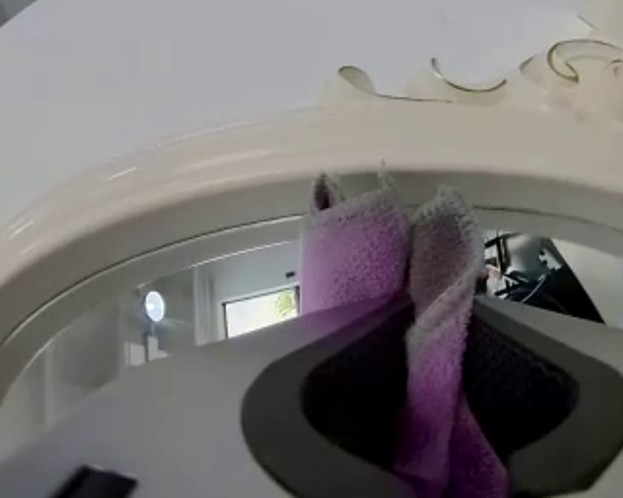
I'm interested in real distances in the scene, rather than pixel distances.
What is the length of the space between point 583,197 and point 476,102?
0.274 ft

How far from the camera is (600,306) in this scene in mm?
410

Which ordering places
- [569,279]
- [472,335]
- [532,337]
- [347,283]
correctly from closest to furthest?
1. [532,337]
2. [472,335]
3. [347,283]
4. [569,279]

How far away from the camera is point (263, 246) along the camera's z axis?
0.180 metres

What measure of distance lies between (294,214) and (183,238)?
5.9 cm

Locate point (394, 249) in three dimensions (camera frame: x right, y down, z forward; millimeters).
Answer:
(29, 1, 107)

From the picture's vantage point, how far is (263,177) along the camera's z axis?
135 millimetres

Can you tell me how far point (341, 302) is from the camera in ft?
0.379

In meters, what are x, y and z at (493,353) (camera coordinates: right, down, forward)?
(0.050, 0.034, 0.077)

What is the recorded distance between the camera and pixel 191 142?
0.152 m

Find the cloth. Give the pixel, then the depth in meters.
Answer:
(361, 257), 0.111 meters

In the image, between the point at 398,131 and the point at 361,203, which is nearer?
the point at 361,203

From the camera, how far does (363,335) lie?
0.088m

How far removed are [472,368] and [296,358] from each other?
0.056 meters

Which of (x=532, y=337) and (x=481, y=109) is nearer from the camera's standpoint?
(x=532, y=337)

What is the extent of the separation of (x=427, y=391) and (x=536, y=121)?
144mm

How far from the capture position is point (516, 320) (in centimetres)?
7.7

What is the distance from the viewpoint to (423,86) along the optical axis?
0.145 metres

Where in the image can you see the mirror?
(178, 318)
